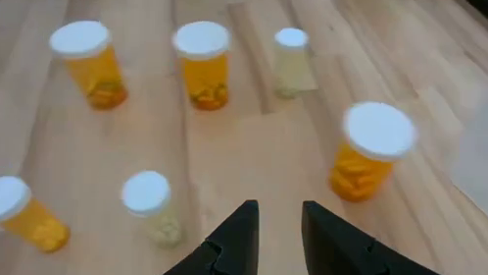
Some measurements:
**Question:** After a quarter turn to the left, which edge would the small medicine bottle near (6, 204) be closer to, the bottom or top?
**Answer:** bottom

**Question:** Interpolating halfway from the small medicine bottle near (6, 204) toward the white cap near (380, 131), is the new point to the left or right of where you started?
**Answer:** right

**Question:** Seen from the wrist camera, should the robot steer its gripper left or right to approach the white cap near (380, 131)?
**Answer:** right

